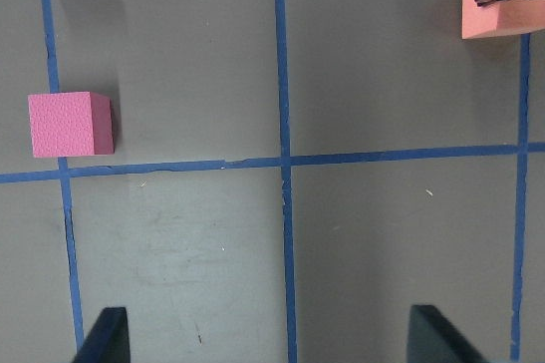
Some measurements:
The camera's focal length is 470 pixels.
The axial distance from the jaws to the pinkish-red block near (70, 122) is 30 centimeters.
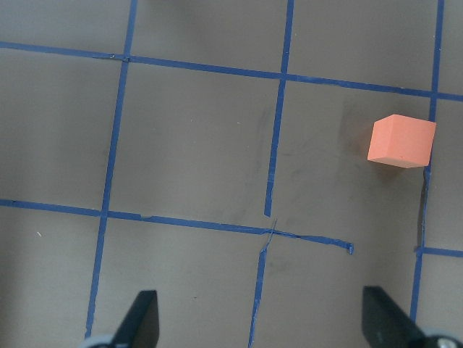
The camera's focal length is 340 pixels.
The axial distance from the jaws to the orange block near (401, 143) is 30 centimeters.
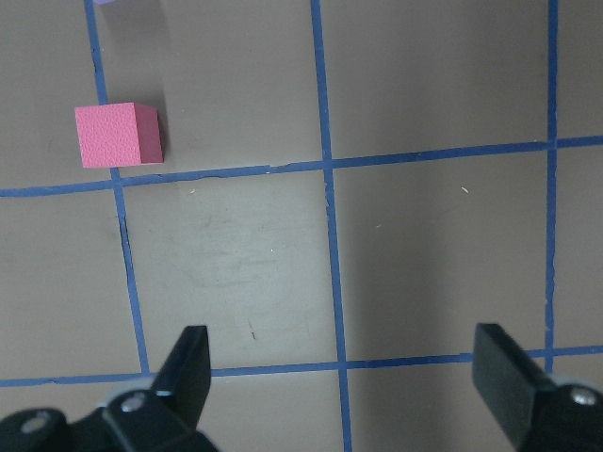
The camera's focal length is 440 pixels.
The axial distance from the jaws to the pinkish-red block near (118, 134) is 29 centimeters.
